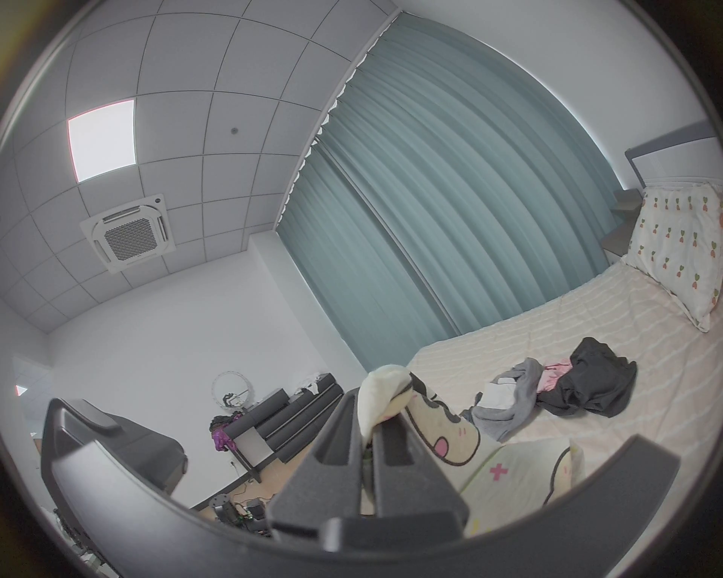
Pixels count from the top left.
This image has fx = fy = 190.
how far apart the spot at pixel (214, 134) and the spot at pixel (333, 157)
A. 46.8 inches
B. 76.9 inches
A
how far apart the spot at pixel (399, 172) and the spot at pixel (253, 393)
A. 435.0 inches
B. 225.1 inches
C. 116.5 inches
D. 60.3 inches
C
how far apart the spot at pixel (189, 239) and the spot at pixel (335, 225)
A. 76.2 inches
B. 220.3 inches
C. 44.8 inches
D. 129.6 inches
A
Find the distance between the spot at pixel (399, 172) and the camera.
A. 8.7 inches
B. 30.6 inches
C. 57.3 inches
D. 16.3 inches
C
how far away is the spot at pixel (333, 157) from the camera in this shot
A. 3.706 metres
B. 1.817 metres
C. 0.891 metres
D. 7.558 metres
B
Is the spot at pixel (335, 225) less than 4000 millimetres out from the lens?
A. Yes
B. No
A
